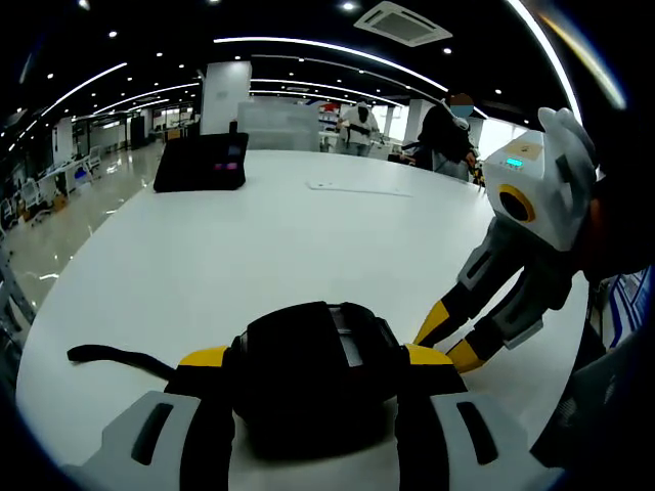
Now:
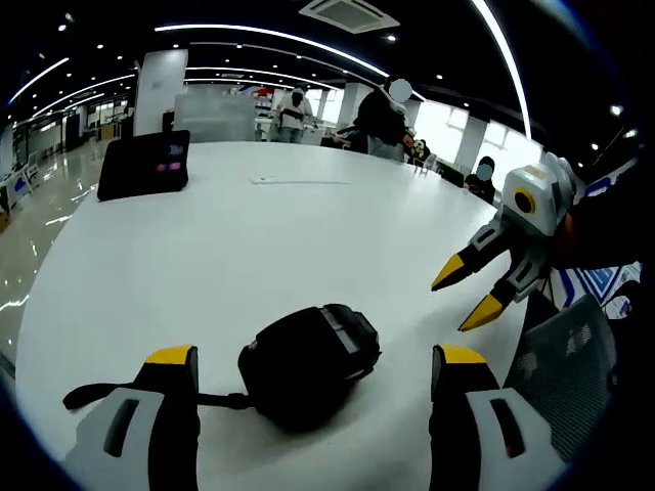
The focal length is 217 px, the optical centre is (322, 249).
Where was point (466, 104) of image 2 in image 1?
[526, 121]
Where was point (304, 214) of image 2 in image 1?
[358, 222]
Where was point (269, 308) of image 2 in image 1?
hidden
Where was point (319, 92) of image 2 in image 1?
[385, 109]
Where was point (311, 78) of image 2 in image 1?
[376, 94]
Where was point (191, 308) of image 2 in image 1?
[219, 297]
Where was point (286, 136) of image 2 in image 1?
[353, 151]
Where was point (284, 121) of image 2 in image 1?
[351, 136]
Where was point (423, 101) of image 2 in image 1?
[485, 119]
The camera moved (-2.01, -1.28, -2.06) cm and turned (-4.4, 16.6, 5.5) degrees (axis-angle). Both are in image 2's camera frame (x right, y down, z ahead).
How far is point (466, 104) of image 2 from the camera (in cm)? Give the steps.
Same point in image 1: (526, 121)
Lens distortion: too large to triangulate
Estimated depth: about 358.7 cm
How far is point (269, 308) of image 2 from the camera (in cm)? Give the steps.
Same point in image 1: hidden, so can't triangulate
Estimated depth: about 21.2 cm
